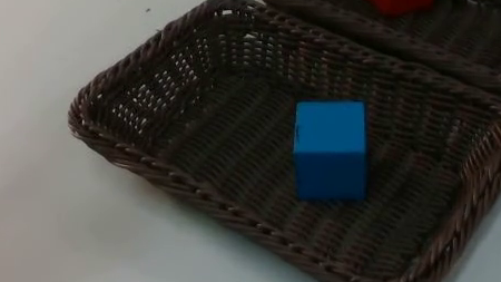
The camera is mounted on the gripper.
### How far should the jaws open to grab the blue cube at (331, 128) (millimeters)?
Somewhere near 48mm.

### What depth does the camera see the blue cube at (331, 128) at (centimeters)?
46.6cm, roughly.

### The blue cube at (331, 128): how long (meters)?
Estimated 0.069m.

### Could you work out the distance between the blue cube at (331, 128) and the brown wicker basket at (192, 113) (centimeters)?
Around 14.1cm.

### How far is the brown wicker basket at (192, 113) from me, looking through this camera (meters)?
The brown wicker basket at (192, 113) sits about 0.551m away.

